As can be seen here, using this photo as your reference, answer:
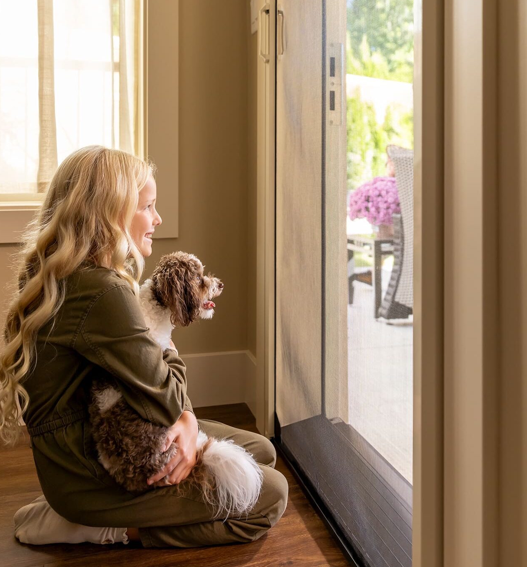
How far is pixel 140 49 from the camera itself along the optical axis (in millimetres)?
2384

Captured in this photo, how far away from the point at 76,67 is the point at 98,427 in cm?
153

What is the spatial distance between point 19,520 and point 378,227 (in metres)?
1.20

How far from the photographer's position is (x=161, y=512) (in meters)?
1.49

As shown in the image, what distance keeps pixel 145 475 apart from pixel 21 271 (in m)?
0.58

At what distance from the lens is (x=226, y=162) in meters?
2.52

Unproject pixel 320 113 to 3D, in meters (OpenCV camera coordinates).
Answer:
(0.15, -0.44, 1.58)

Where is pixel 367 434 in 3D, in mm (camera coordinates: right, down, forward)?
(233, 339, 1365)

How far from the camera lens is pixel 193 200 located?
250 cm

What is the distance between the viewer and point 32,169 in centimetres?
235

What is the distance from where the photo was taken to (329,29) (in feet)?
4.91

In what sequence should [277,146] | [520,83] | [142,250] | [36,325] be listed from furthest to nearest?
1. [277,146]
2. [142,250]
3. [36,325]
4. [520,83]

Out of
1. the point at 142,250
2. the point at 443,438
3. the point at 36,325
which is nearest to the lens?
the point at 443,438

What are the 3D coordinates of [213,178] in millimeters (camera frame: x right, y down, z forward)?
(-207, -433, 2521)

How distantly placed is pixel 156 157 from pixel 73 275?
1.13 m

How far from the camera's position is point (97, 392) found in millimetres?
1418

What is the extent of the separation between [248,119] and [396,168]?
4.78ft

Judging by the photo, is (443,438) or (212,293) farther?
(212,293)

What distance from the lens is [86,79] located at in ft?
7.74

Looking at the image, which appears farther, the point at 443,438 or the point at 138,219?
the point at 138,219

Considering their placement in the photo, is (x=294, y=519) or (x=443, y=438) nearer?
(x=443, y=438)

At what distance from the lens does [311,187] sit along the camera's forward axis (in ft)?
5.54

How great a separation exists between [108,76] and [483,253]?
1945 mm
